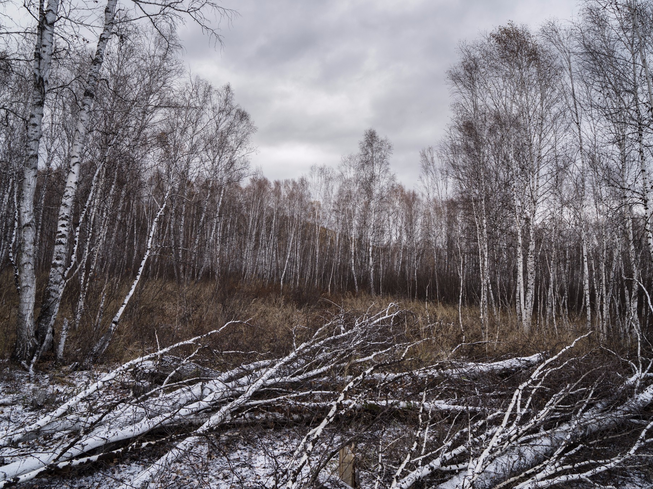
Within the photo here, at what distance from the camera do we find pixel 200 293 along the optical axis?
383 inches

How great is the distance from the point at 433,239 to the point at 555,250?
46.3 ft

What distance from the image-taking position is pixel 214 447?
7.69 feet

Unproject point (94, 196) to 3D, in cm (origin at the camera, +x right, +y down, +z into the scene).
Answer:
(-514, -107, 769)

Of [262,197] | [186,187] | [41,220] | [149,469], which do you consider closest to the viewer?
[149,469]

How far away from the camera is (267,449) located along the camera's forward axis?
2.96 meters

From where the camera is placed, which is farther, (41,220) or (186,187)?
(41,220)

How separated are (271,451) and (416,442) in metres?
1.34

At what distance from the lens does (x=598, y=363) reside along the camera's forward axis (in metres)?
4.30

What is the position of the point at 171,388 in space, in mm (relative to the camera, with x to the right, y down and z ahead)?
(-1780, 1672, 3951)

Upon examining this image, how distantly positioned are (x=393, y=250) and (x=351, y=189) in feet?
26.7

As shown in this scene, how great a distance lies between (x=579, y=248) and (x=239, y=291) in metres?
15.1

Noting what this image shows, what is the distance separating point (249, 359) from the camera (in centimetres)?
474

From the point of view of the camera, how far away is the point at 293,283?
17.1 metres

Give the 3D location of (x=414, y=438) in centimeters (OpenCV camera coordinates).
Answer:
(74, 161, 275)

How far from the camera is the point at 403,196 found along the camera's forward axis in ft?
85.0

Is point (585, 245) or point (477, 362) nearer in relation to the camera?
point (477, 362)

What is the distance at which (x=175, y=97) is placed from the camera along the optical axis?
940cm

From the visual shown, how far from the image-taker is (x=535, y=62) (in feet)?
29.7

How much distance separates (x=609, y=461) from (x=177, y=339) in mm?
5747

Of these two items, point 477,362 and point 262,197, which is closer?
point 477,362

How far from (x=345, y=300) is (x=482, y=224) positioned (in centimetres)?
549

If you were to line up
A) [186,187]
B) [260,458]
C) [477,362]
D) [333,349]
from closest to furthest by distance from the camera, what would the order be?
[260,458]
[333,349]
[477,362]
[186,187]
